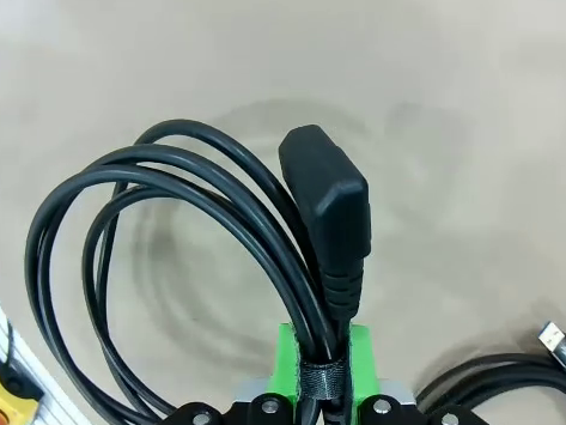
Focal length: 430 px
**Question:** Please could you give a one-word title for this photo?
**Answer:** Cables

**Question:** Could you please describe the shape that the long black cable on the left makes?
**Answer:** It forms several rounded, overlapping loops.

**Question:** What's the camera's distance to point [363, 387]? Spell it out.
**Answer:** four inches

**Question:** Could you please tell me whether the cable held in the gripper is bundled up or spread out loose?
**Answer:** It is coiled and bundled together with a strap.

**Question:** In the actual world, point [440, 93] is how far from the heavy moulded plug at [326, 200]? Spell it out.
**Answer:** five inches

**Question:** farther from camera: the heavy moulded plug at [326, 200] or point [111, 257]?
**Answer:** point [111, 257]

